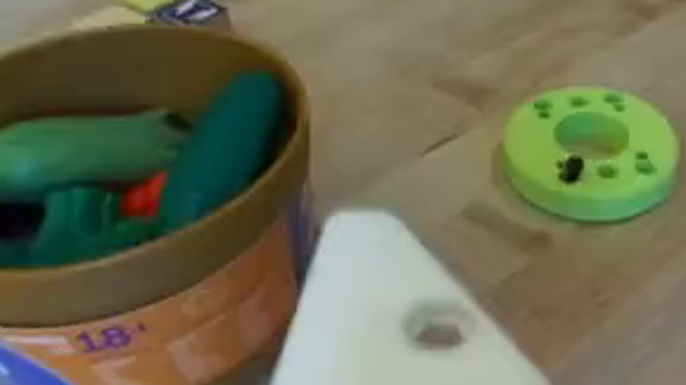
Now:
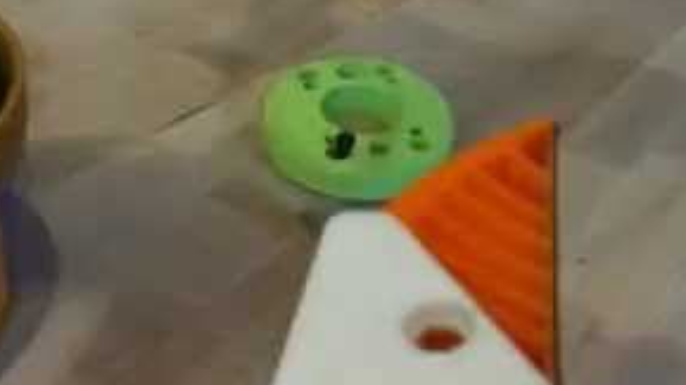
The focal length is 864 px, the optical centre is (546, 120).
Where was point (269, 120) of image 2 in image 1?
[508, 146]
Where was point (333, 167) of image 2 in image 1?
[565, 190]
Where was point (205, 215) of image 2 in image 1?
[454, 232]
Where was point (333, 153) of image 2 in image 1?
[564, 176]
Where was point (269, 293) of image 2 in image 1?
[507, 304]
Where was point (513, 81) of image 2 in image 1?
out of view
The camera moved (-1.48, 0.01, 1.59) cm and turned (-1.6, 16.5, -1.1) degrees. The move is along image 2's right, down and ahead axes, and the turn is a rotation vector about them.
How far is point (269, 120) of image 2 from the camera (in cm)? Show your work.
In image 1: (508, 146)
Lens distortion: small
With the camera's turn undone = (508, 146) rotated by (1.6, -16.5, 1.1) degrees = (248, 119)
Disparity in x = 248 - 269 = -21 px
Pixels from centre = 248 - 546 = -298 px
Depth = (focal length * move right - pixels from centre * move ahead) / disparity = (864 * (-1.48) - (-298) * 1.59) / (-21) = (-1278.72 - (-473.82)) / (-21) = -804.9 / (-21) = 38.3 cm
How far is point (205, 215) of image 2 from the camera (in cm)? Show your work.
In image 1: (454, 232)
Lens distortion: small
With the camera's turn undone = (454, 232) rotated by (1.6, -16.5, 1.1) degrees = (185, 211)
Disparity in x = 185 - 205 = -20 px
Pixels from centre = 185 - 546 = -361 px
Depth = (focal length * move right - pixels from centre * move ahead) / disparity = (864 * (-1.48) - (-361) * 1.59) / (-20) = (-1278.72 - (-573.99)) / (-20) = -704.73 / (-20) = 35.2 cm
